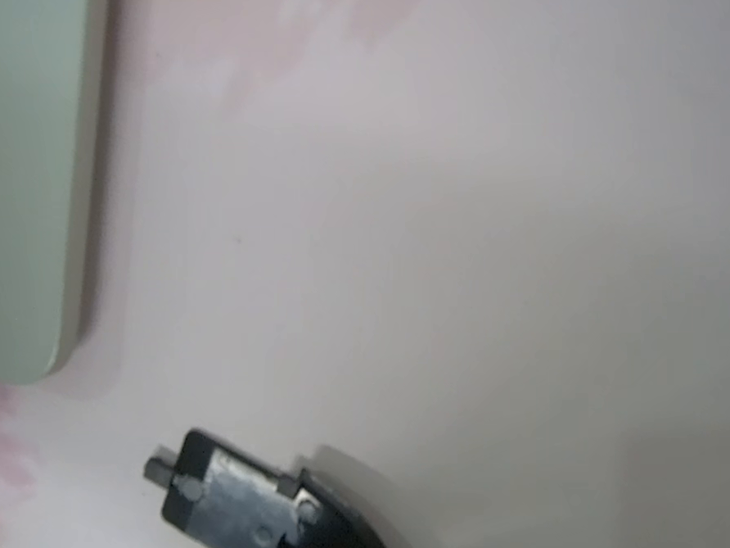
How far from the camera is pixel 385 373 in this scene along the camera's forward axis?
9.5cm

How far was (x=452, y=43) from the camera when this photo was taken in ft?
0.29

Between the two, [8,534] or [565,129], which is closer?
[565,129]

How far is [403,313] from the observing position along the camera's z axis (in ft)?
0.31

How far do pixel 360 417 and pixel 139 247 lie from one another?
50 mm

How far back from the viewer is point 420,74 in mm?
90

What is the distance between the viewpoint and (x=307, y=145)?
94 mm

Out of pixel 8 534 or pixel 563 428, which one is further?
pixel 8 534

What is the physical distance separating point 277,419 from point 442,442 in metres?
0.03

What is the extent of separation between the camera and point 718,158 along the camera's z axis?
83 mm

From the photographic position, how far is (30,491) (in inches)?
4.39

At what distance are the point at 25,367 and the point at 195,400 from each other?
1.21 inches

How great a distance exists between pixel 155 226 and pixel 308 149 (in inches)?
1.25

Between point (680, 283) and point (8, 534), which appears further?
point (8, 534)

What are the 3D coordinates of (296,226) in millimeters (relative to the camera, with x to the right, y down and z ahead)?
(-12, -7, 95)

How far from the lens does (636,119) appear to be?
0.278ft

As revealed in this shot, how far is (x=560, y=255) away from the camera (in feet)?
0.29

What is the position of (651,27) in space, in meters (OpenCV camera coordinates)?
(0.041, -0.033, 0.083)

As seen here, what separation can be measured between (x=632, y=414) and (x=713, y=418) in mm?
12

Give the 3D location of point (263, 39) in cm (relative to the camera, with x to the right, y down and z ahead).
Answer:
(-1.7, -3.6, 9.3)

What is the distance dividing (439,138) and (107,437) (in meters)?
0.08
